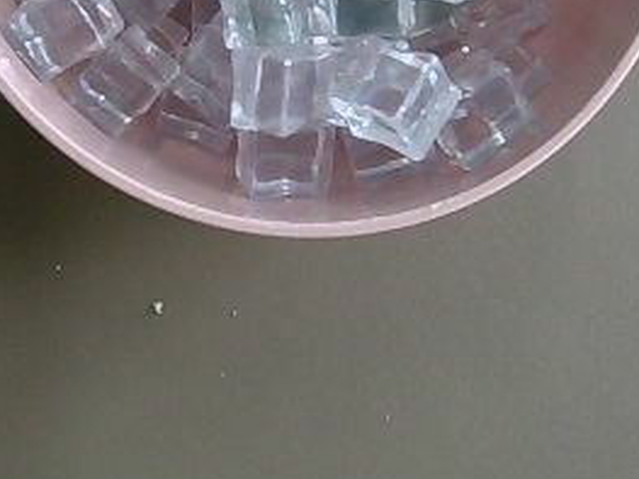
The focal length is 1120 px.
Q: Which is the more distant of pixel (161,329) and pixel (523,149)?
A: pixel (161,329)
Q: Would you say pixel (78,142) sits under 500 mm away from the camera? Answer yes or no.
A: yes
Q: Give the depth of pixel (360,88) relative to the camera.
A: Around 289 mm.
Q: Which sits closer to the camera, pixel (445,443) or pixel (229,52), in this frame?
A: The nearer one is pixel (229,52).
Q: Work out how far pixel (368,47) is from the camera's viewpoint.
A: Its depth is about 297 mm.
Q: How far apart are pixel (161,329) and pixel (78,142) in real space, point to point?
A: The distance is about 106 mm.
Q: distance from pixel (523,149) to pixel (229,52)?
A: Roughly 84 mm.
